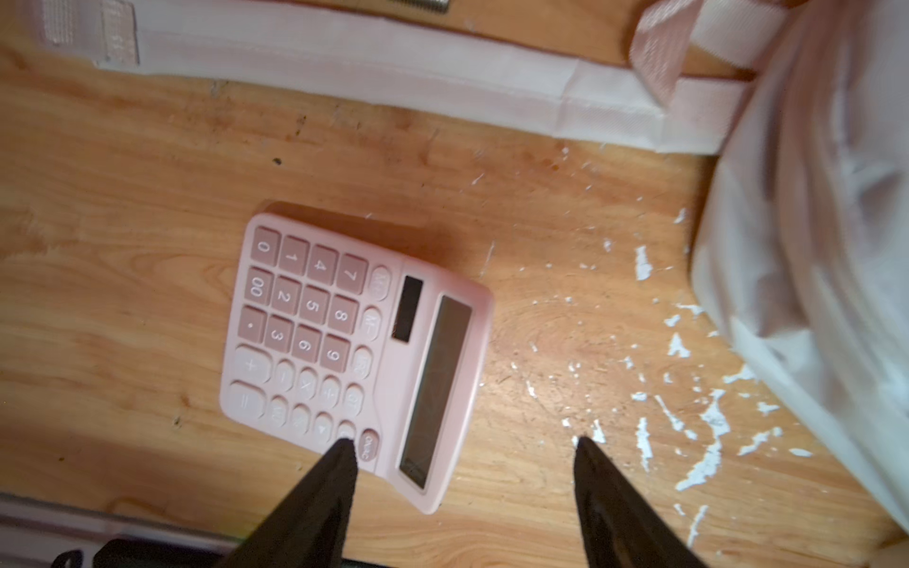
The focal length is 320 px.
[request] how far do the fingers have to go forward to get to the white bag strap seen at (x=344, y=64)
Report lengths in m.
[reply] Approximately 0.145 meters.
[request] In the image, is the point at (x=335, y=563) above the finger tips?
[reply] No.
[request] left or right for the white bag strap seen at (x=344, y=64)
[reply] My answer: left.
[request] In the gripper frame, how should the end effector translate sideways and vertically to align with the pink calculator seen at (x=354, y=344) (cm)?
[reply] Move 5.7 centimeters to the left and 2.4 centimeters down.
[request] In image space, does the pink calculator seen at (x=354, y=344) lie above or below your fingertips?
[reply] The pink calculator seen at (x=354, y=344) appears above the fingertips in the photo.
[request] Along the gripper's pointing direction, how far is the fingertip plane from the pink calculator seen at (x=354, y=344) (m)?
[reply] 0.080 meters or so.
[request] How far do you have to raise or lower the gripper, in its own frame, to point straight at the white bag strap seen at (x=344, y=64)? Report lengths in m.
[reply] The gripper's vertical error to the white bag strap seen at (x=344, y=64), expressed in its own frame, is 0.105 meters up.
